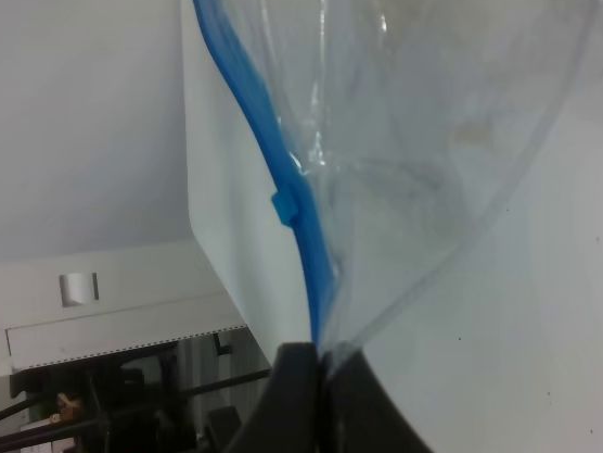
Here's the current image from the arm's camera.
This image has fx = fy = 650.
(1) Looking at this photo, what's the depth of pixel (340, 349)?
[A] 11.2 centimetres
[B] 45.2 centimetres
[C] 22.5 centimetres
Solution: [A] 11.2 centimetres
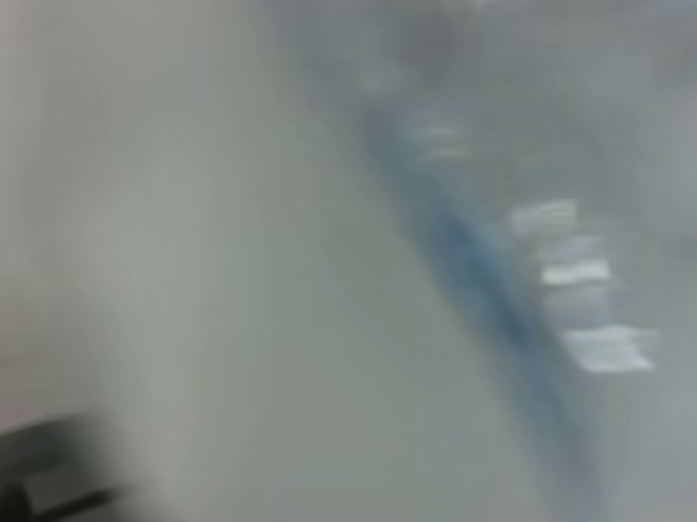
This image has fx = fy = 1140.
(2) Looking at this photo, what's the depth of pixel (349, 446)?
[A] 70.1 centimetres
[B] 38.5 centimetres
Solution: [B] 38.5 centimetres
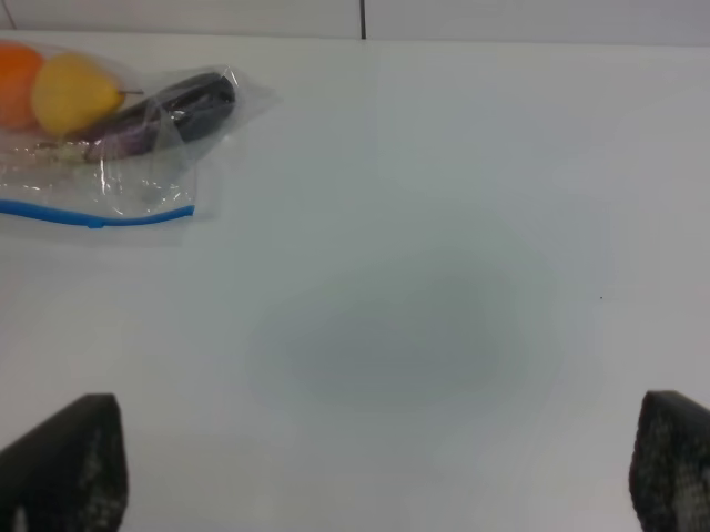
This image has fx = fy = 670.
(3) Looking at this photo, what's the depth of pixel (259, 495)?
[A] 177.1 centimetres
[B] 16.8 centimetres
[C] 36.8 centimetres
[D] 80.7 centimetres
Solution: [C] 36.8 centimetres
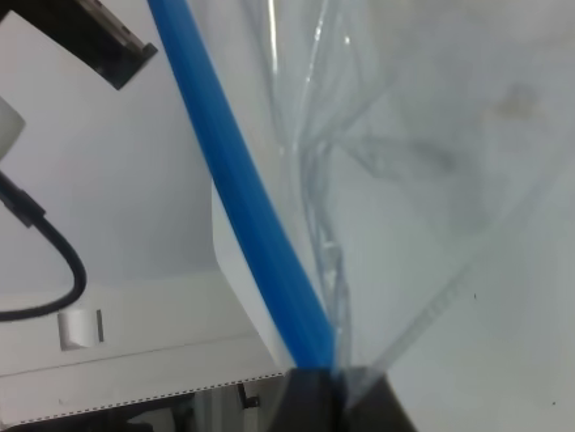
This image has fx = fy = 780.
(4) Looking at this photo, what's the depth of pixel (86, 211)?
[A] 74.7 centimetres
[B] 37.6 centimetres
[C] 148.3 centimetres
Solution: [A] 74.7 centimetres
